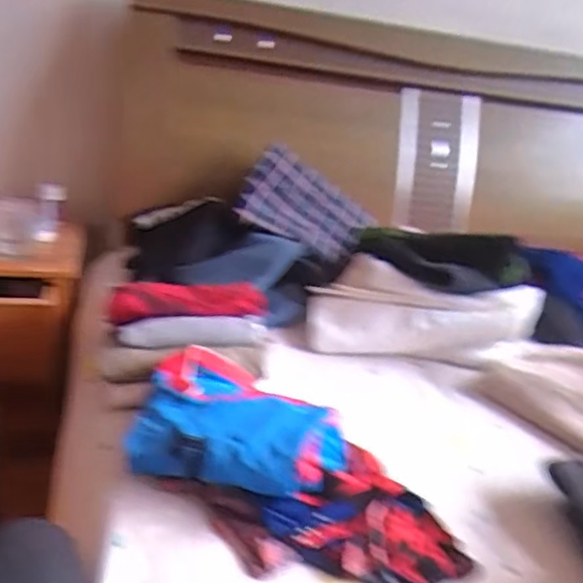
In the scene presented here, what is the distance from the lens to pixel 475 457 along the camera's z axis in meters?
0.891

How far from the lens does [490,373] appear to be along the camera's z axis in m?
1.041

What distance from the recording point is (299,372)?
1044 mm

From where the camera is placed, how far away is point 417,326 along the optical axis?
112.1 centimetres

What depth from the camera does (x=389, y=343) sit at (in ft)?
3.676

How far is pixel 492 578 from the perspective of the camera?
690 mm

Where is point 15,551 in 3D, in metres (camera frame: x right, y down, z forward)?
(-0.220, 0.208, 0.490)

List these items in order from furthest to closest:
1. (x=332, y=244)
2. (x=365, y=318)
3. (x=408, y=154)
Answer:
1. (x=408, y=154)
2. (x=332, y=244)
3. (x=365, y=318)

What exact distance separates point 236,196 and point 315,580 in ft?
2.560

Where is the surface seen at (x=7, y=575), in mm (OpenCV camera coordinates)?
(-223, 223, 484)

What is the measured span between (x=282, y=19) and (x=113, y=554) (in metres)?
1.091

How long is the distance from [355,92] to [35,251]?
819 mm

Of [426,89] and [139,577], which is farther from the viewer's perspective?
[426,89]

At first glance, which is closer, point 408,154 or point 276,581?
point 276,581

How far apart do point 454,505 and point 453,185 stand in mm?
912

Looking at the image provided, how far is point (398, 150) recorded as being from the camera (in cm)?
148.2

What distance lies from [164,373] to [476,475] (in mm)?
458

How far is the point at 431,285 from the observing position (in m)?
1.133

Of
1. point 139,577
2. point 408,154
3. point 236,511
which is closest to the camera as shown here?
point 139,577

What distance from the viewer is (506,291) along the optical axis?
114.1 cm

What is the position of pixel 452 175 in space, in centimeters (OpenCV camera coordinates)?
(39.5, -28.3, 150.6)

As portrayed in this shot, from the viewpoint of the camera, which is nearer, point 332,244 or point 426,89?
point 332,244

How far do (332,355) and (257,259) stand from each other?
0.257 m
